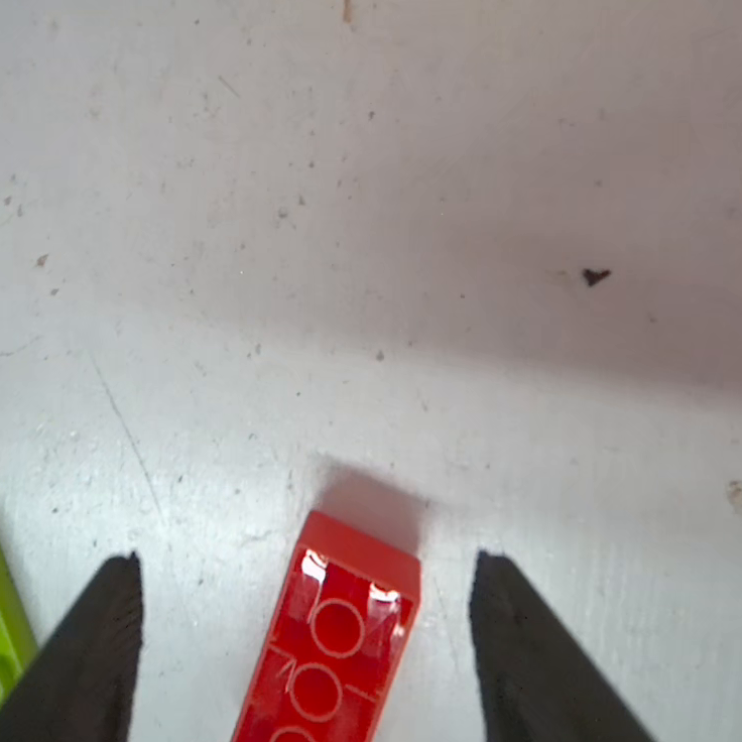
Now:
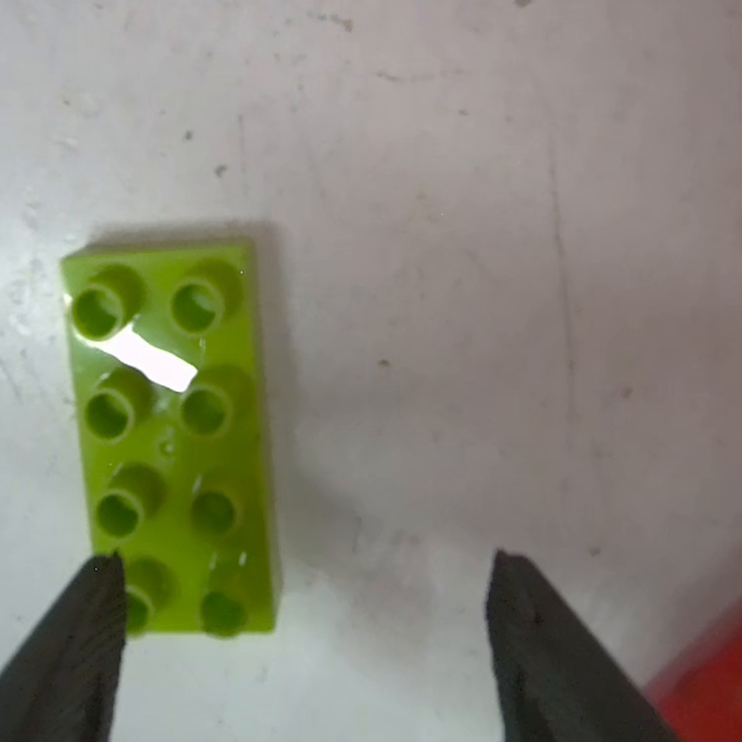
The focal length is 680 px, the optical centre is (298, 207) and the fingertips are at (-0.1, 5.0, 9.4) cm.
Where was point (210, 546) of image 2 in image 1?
out of view
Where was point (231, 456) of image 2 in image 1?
out of view
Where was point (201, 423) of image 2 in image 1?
out of view
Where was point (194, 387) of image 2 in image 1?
out of view
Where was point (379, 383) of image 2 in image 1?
[56, 523]
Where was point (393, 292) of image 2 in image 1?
[45, 467]
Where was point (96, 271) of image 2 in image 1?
out of view
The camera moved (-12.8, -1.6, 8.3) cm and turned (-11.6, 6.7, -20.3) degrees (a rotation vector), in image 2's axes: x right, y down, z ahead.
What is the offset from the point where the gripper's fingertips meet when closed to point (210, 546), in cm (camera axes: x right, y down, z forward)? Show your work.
Same point in image 1: out of view, so can't triangulate
Depth: about 11.5 cm
Right of the camera: about -1.5 cm
Down from the camera: about 5.4 cm
Offset = (right, down, depth) - fingertips = (-1.5, 5.4, 11.5) - (-0.1, 5.0, 9.4) = (-1.4, 0.4, 2.1) cm
Would the fingertips close on that exact spot? no
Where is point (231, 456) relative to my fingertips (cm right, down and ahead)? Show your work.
Same point in image 1: out of view, so can't triangulate
Depth: about 11.3 cm
Right of the camera: about -1.1 cm
Down from the camera: about 3.9 cm
Offset = (right, down, depth) - fingertips = (-1.1, 3.9, 11.3) - (-0.1, 5.0, 9.4) = (-1.0, -1.1, 1.9) cm
Would the fingertips close on that exact spot? no
